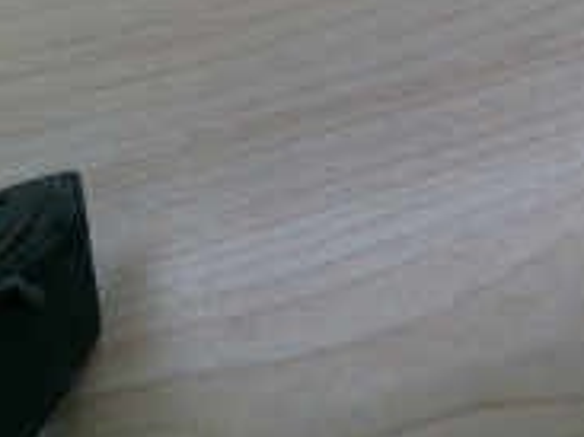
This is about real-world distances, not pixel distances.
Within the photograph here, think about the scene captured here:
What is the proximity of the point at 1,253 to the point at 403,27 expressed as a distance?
0.072m

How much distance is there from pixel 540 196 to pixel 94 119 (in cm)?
7.0

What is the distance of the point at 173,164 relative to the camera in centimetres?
10.9

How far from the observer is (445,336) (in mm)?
94

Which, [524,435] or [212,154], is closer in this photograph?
[524,435]

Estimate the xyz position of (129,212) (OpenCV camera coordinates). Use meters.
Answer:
(-0.024, -0.001, 0.106)

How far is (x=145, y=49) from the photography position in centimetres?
11.7

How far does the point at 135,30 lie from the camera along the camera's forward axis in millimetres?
119

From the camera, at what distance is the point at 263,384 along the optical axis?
9.5 cm

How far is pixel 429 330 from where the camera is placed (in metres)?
0.095

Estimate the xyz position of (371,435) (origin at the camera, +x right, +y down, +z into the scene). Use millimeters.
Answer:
(11, 28, 91)

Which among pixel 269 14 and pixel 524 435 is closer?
pixel 524 435

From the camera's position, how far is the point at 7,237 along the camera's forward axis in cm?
7.3

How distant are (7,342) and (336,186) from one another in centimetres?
5.0

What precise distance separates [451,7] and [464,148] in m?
0.027

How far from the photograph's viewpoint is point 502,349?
0.093 metres

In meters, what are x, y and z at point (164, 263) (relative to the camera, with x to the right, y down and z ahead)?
(-0.018, 0.006, 0.103)

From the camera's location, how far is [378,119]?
108mm

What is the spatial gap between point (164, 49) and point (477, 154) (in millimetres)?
54
